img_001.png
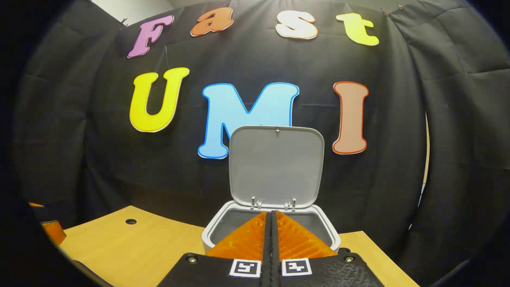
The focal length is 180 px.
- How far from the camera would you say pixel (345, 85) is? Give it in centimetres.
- 54 centimetres
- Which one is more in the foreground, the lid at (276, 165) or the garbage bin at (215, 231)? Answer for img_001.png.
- the garbage bin
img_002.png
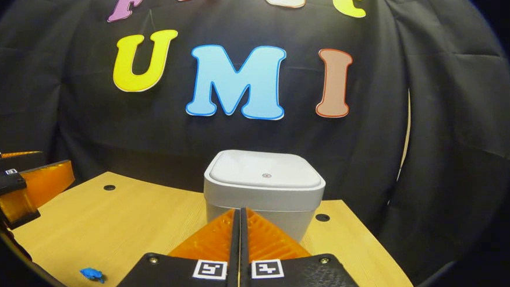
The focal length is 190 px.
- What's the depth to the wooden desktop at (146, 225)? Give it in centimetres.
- 43 centimetres
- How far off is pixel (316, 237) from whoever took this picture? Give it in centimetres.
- 50 centimetres
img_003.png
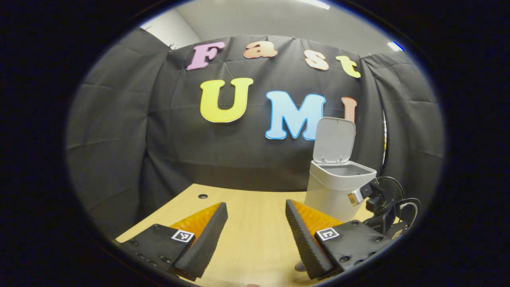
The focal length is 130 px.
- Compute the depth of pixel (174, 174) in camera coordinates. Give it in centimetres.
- 73 centimetres
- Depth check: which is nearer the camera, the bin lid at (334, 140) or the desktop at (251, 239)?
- the desktop
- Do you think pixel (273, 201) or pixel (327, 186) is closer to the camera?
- pixel (327, 186)
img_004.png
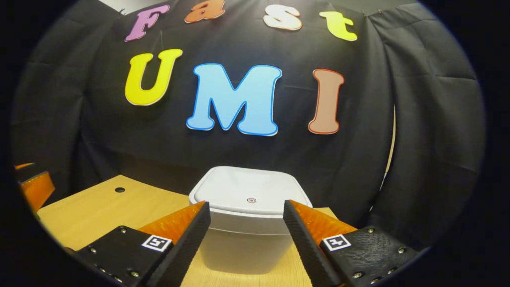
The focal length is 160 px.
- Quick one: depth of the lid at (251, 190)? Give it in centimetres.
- 28 centimetres
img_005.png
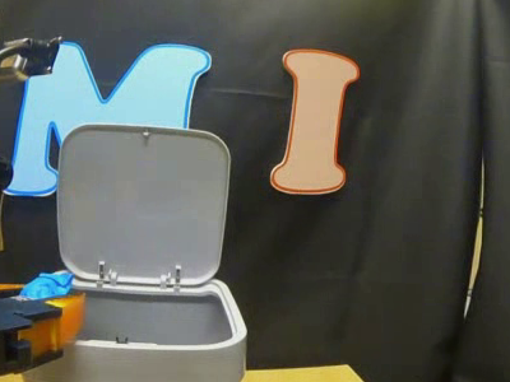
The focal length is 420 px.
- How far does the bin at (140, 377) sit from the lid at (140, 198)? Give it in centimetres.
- 23 centimetres
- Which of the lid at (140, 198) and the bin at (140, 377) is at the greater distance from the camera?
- the lid
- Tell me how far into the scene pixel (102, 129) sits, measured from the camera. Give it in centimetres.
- 42 centimetres
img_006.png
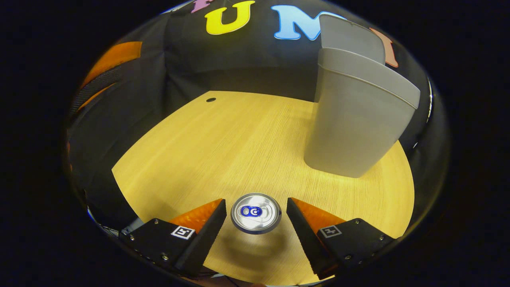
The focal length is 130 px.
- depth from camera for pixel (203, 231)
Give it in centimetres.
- 7 centimetres
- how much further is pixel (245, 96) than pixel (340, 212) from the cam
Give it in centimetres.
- 41 centimetres
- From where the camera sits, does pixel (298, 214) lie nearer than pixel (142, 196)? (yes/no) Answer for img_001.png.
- yes
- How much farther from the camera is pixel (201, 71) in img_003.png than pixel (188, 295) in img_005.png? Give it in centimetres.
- 21 centimetres
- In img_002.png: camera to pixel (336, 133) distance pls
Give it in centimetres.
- 70 centimetres
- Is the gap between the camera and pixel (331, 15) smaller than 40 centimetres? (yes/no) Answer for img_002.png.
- no
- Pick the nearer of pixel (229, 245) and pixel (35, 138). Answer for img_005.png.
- pixel (35, 138)
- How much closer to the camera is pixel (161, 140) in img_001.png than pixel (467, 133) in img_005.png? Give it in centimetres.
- 12 centimetres
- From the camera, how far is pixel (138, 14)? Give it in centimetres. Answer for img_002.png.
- 52 centimetres
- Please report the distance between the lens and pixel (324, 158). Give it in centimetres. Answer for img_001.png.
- 57 centimetres
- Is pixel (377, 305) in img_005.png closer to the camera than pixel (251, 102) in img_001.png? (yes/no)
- no
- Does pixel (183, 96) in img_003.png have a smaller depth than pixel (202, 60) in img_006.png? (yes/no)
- no
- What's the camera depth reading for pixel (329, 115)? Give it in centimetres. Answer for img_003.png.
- 68 centimetres
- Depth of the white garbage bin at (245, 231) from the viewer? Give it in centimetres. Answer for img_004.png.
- 21 centimetres
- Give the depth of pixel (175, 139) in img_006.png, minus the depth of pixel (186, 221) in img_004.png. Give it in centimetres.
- 29 centimetres
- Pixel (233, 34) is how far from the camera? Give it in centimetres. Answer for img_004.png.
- 53 centimetres
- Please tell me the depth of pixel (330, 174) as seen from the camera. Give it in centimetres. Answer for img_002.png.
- 75 centimetres
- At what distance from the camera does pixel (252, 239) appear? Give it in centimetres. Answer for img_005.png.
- 74 centimetres
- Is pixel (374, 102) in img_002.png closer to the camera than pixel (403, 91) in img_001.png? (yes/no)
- no
